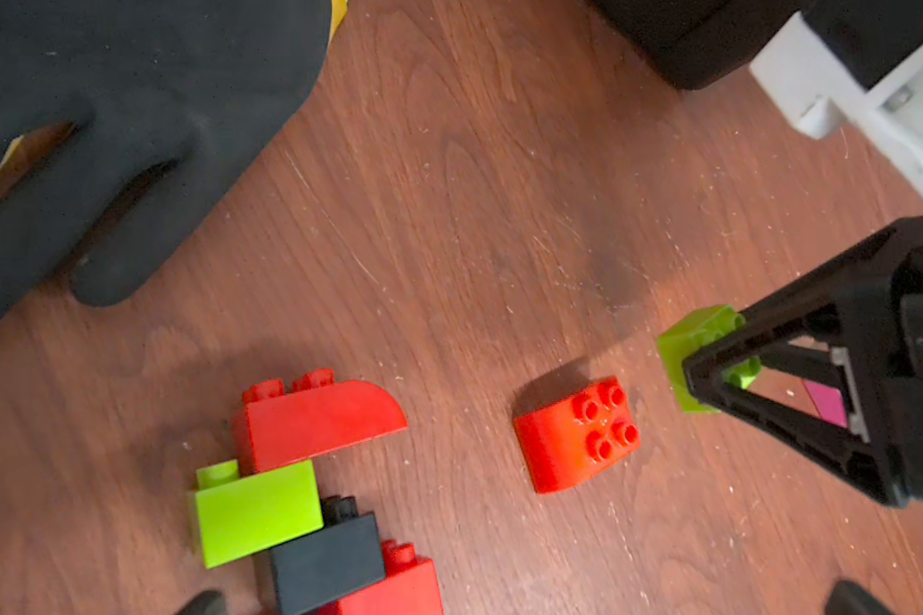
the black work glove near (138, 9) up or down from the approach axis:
up
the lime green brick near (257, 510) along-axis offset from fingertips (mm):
60
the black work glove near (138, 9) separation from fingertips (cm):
21.9
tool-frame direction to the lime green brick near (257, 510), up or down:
down
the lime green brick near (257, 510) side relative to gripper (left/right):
left
